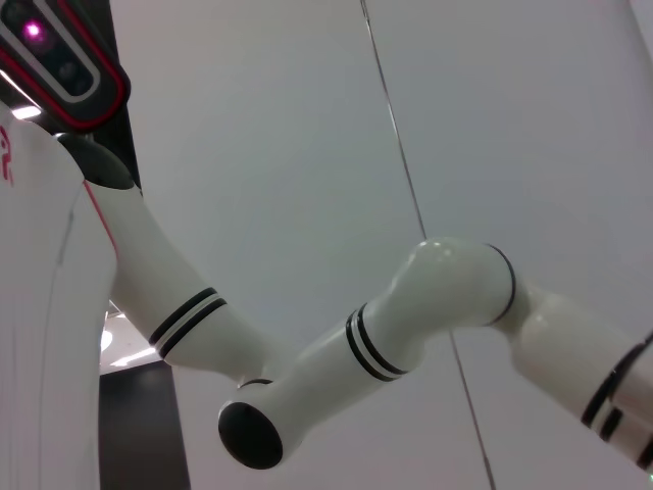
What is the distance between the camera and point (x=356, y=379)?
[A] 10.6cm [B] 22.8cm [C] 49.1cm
[C]
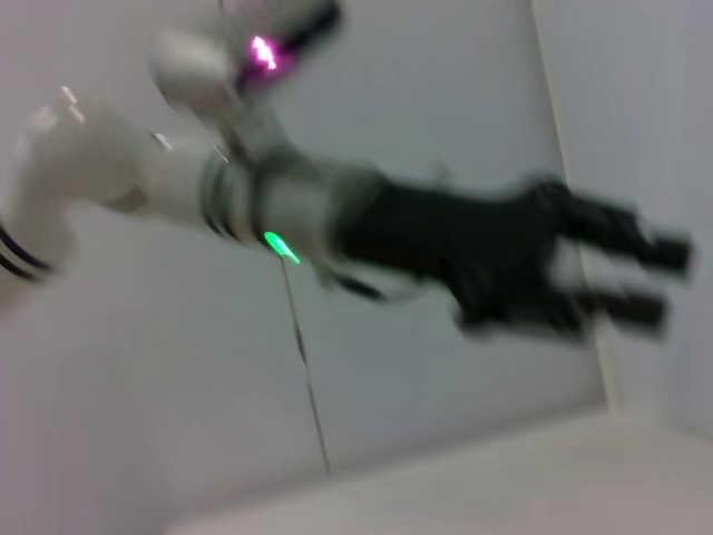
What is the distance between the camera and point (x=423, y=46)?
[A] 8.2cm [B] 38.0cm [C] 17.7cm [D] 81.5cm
[D]
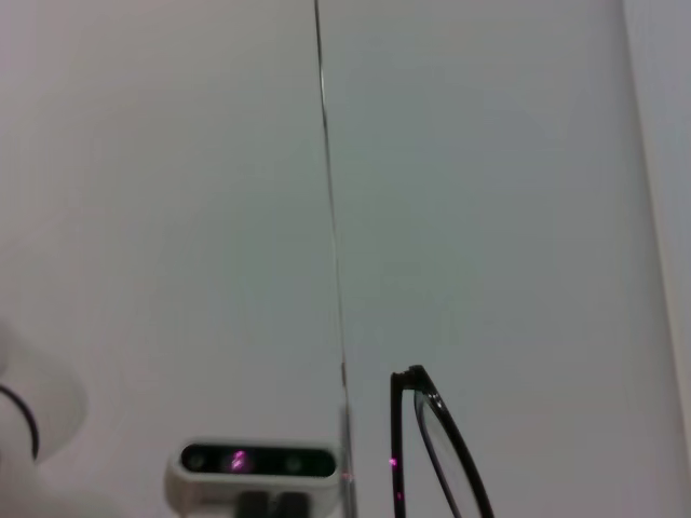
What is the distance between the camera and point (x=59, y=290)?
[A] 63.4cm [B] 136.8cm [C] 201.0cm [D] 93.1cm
[A]
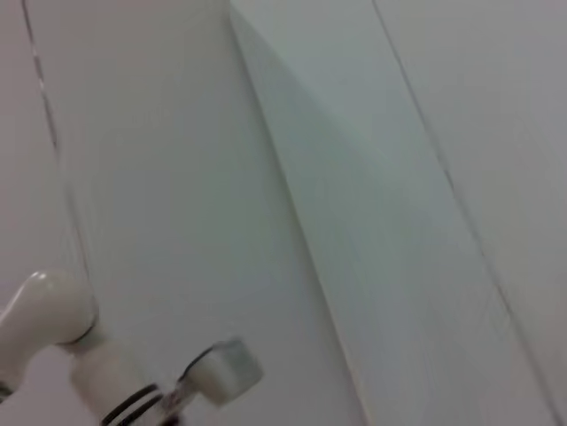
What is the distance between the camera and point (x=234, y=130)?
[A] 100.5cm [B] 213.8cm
[A]
